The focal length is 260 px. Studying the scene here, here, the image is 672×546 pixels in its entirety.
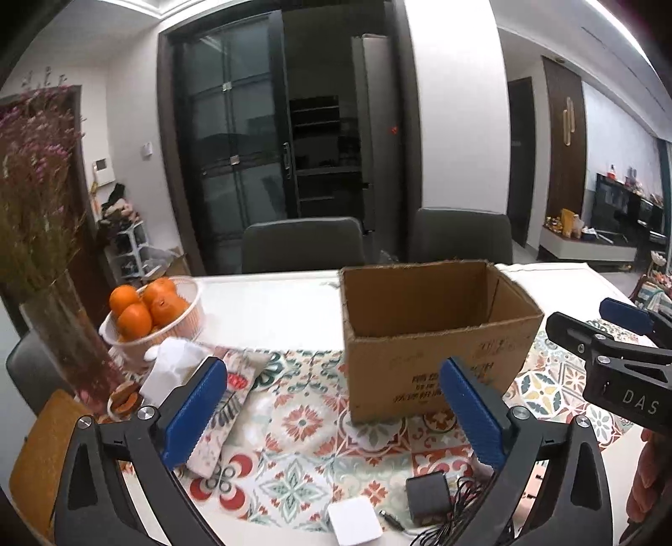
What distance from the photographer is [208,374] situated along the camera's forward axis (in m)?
0.091

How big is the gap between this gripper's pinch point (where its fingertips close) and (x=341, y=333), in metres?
0.337

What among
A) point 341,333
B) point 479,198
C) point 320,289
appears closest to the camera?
point 341,333

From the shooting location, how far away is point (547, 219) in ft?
6.388

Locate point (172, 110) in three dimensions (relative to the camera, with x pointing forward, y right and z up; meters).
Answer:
(1.138, -1.041, 1.137)

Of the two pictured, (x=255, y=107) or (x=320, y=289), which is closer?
(x=320, y=289)

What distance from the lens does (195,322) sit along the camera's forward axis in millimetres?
464

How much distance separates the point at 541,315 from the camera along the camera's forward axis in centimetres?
21.8

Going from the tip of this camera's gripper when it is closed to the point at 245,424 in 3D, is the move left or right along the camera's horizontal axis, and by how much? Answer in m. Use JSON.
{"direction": "left", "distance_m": 0.119}

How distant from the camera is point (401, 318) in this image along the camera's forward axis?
383 mm

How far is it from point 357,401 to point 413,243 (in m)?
0.671

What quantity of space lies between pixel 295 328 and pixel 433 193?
120.8cm

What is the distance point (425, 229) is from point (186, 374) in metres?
0.775

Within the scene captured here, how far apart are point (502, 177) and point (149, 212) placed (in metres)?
2.331

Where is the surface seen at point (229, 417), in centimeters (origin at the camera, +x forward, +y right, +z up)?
(28.2, -13.4, -16.9)

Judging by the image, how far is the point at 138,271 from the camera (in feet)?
4.652

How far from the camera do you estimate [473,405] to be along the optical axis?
0.074m

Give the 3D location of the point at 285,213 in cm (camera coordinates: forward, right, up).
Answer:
(154.9, -29.5, 45.0)

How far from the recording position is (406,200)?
145.4 cm

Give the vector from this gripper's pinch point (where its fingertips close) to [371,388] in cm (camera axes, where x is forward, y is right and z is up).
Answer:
(12.4, 4.0, -7.3)

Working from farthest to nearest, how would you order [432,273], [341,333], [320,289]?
[320,289] → [341,333] → [432,273]

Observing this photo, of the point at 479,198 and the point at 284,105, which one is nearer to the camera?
the point at 284,105

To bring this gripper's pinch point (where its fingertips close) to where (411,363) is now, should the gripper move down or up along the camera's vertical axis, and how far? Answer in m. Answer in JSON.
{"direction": "down", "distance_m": 0.041}

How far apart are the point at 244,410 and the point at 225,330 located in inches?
8.25

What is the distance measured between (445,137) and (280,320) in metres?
1.303

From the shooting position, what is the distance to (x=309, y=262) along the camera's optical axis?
2.405 ft

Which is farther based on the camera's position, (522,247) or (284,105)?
(522,247)
